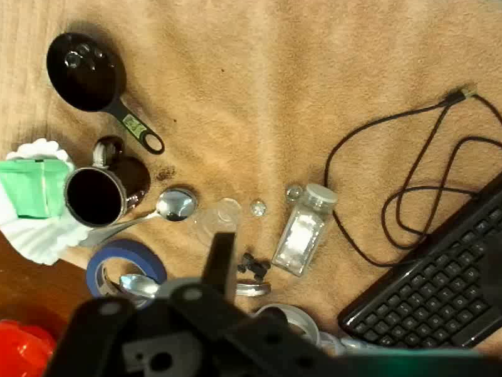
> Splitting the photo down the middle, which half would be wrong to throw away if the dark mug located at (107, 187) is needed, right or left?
Left
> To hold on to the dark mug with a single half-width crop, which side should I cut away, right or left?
Right
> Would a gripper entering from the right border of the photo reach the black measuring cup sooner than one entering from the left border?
No
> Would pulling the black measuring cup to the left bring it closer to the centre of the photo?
No
